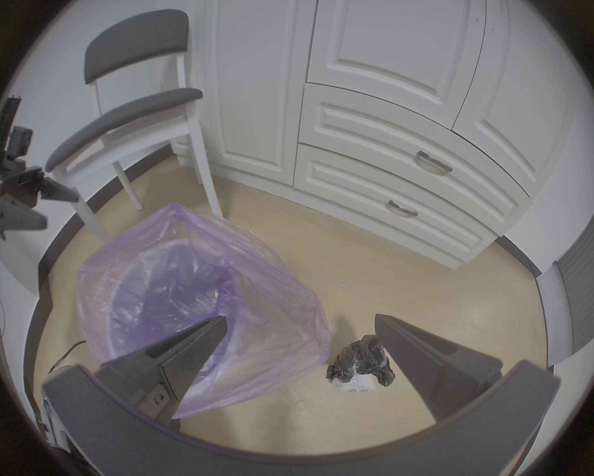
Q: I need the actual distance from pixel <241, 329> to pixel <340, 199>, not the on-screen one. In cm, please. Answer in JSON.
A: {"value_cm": 52.1}
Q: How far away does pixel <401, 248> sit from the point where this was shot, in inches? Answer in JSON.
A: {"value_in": 23.2}
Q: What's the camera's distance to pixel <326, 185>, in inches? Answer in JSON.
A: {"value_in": 21.8}
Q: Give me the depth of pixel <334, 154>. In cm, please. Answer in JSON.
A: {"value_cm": 45.7}
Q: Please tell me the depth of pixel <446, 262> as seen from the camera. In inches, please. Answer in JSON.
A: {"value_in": 21.1}
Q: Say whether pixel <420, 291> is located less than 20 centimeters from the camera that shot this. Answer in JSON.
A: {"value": false}
